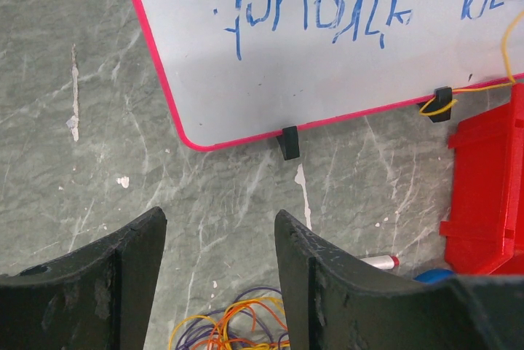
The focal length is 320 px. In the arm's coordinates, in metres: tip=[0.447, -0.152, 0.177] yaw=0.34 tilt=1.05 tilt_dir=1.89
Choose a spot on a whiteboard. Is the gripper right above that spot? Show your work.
Whiteboard: pixel (272, 65)
Going straight down, the gripper lands at: (220, 221)
Error right in the picture ≈ 0.040 m
Error up in the picture ≈ 0.121 m
Picture right, in the arm's axes = (cos(yaw), sin(yaw)) = (cos(0.34), sin(0.34)) = (0.943, 0.333)
Picture up, in the arm's axes = (-sin(yaw), cos(yaw)) = (-0.333, 0.943)
Move = error right × picture right + error up × picture up = 0.040 × (0.943, 0.333) + 0.121 × (-0.333, 0.943) = (-0.003, 0.127) m
Goal = tip + move = (0.447, -0.152) + (-0.003, 0.127) = (0.444, -0.025) m
Distance to move = √((-0.003)² + 0.127²) = 0.127 m
Lined up (within 0.02 m)? 0.127 ≥ 0.02, so no
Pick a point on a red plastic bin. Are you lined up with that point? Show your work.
Red plastic bin: pixel (490, 230)
Going straight down, the gripper lands at: (220, 221)
Error right in the picture ≈ 0.220 m
Error up in the picture ≈ -0.007 m
Picture right, in the arm's axes = (cos(yaw), sin(yaw)) = (cos(0.34), sin(0.34)) = (0.943, 0.333)
Picture up, in the arm's axes = (-sin(yaw), cos(yaw)) = (-0.333, 0.943)
Move = error right × picture right + error up × picture up = 0.220 × (0.943, 0.333) + (-0.007) × (-0.333, 0.943) = (0.210, 0.067) m
Goal = tip + move = (0.447, -0.152) + (0.210, 0.067) = (0.657, -0.085) m
Distance to move = √(0.210² + 0.067²) = 0.220 m
Lined up (within 0.02 m)? 0.220 ≥ 0.02, so no
